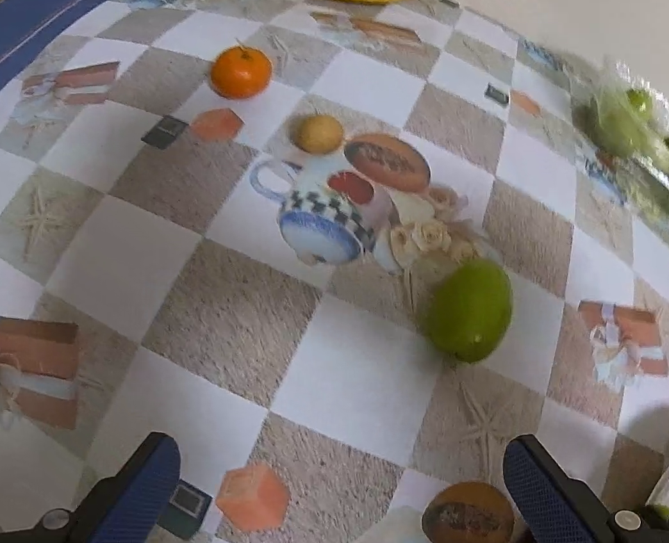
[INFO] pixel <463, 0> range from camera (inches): 13.7
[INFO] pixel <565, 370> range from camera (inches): 7.6
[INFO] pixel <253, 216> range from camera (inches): 7.8
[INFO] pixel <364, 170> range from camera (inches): 8.7
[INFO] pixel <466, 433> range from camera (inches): 6.7
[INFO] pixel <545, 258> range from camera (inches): 8.7
